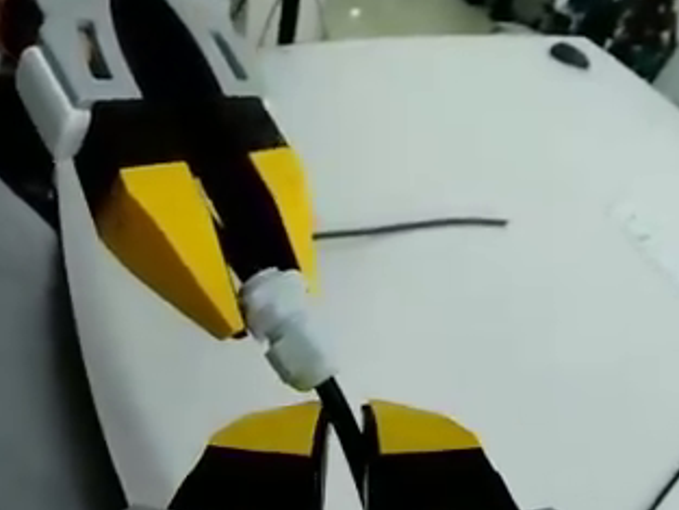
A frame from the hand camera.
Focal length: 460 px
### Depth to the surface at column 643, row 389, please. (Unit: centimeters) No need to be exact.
35 cm

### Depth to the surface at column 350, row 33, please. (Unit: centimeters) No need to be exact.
243 cm

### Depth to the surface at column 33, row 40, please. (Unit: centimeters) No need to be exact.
9 cm

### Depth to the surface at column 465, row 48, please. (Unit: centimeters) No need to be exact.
75 cm

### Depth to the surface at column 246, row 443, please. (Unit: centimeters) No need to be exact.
9 cm

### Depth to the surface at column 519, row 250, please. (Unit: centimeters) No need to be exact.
44 cm

